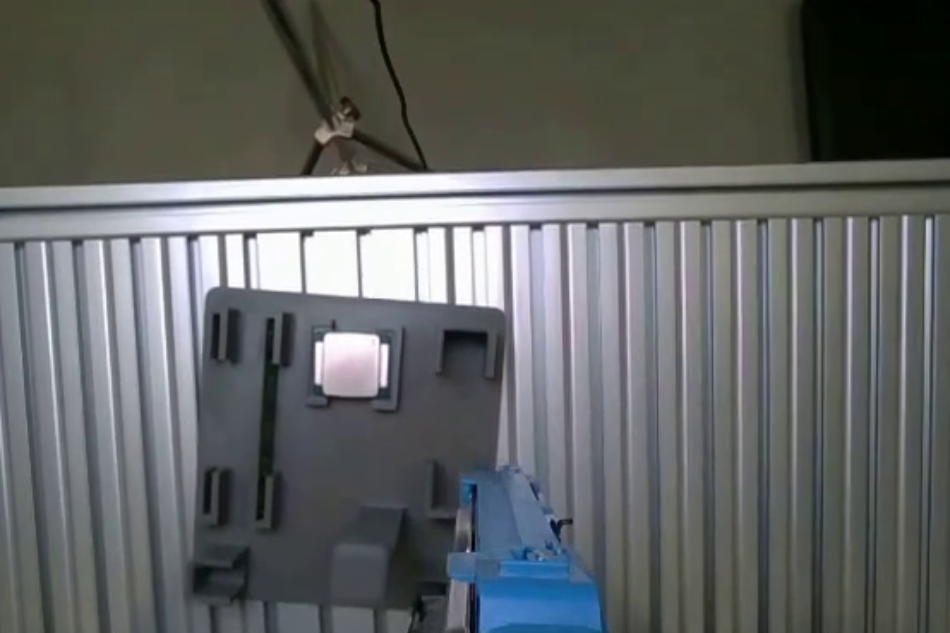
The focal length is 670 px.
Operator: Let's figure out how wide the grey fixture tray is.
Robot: approx. 205 millimetres
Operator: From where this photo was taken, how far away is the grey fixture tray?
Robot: approx. 463 millimetres
